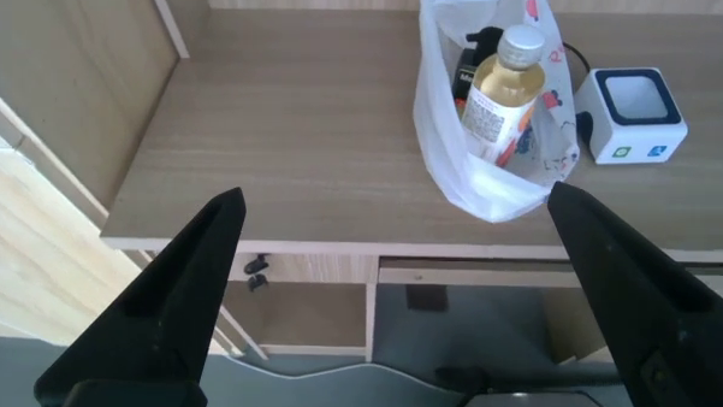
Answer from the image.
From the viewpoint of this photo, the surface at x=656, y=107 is 48.5 cm away.
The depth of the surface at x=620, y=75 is 50.7 cm.
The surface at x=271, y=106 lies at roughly 56.4 cm from the camera.
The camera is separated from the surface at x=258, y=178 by 48.9 cm.
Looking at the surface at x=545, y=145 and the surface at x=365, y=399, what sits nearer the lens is the surface at x=545, y=145.
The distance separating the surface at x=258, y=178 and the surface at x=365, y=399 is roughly 73.5 cm.
